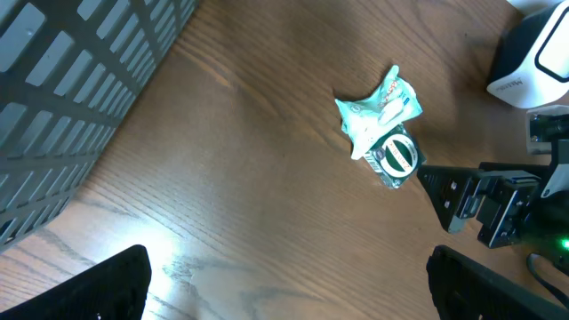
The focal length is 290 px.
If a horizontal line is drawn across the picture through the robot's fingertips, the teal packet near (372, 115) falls above it.
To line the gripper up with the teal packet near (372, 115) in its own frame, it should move 10.3 centimeters to the right and 3.2 centimeters down.
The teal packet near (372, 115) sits 35.0 centimeters from the camera.
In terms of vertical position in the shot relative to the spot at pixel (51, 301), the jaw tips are further up.
